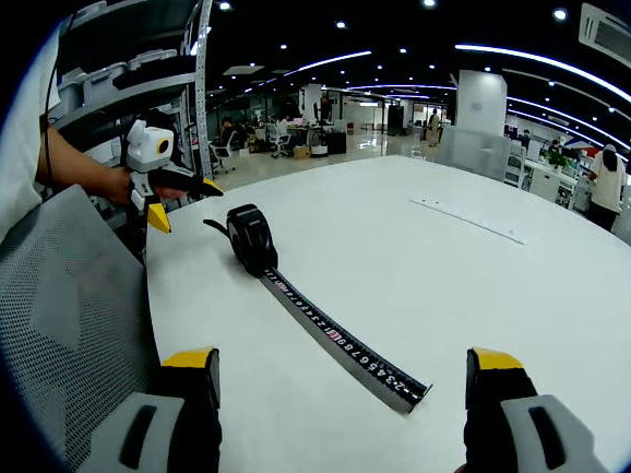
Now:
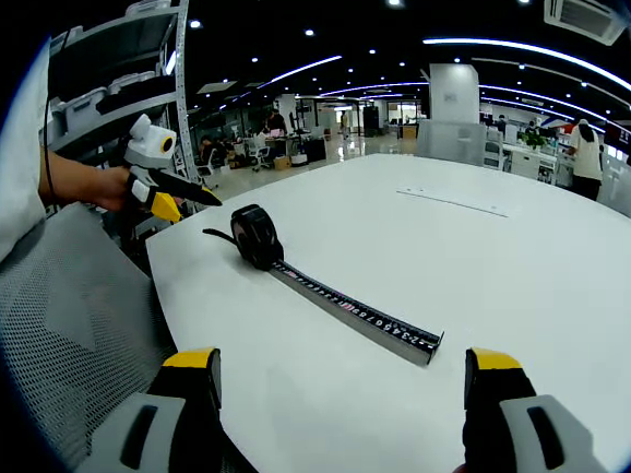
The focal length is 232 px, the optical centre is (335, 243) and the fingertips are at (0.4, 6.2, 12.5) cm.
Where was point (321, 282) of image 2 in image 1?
[310, 300]
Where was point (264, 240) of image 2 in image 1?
[257, 245]
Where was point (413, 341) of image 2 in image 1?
[397, 388]
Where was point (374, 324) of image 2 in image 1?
[359, 362]
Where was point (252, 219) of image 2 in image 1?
[247, 221]
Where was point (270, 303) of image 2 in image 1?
[257, 313]
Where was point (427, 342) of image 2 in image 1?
[412, 391]
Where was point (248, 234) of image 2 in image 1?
[241, 237]
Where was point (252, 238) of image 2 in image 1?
[245, 242]
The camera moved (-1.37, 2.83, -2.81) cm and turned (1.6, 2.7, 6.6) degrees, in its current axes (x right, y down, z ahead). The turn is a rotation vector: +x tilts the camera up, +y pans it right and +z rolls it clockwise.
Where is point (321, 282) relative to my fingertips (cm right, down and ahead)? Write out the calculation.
Match in image 1: (310, 300)
Lens distortion: small
Corrected for the turn = (310, 300) rotated by (-1.6, -2.7, -6.6) degrees = (306, 310)
Shift in y = 310 − 282 = 28 px
Pixels from centre = 310 − 243 = 67 px
Depth = (focal length × move down − pixels from centre × move ahead) ÷ shift = (232 × 2.83 − 67 × (-2.81)) ÷ 28 = (656.56 − (-188.27)) ÷ 28 = 844.83 ÷ 28 = 30.2 cm
Right of the camera = (x − centre x) × depth ÷ focal length = (321 − 335) × 30.2 ÷ 232 = -1.8 cm
Down from the camera = (y − centre y) × depth ÷ focal length = (282 − 243) × 30.2 ÷ 232 = 5.1 cm
From the fingertips = (right, down, depth) − fingertips = (-1.8, 5.1, 30.2) − (0.4, 6.2, 12.5) = (-2.2, -1.1, 17.7) cm
If I closed now, would that point be between the fingertips? no
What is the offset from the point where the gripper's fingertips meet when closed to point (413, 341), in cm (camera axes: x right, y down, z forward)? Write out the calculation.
Match in image 1: (397, 388)
Lens distortion: too large to triangulate
Estimated depth ≈ 18.5 cm
Right of the camera ≈ 6.9 cm
Down from the camera ≈ 8.8 cm
From the fingertips = (right, down, depth) − fingertips = (6.9, 8.8, 18.5) − (0.4, 6.2, 12.5) = (6.5, 2.6, 6.0) cm
If I closed now, would that point be between the fingertips? no
